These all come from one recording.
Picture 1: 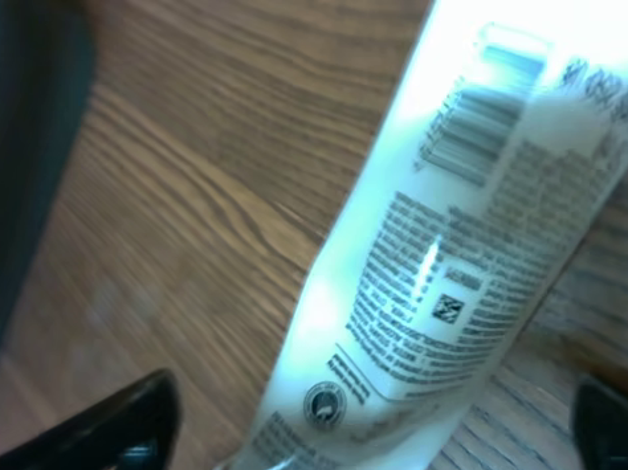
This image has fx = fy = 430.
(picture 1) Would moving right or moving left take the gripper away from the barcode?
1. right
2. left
2
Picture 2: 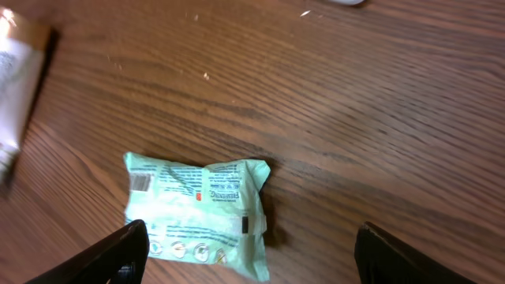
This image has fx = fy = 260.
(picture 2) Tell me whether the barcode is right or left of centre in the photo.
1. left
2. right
1
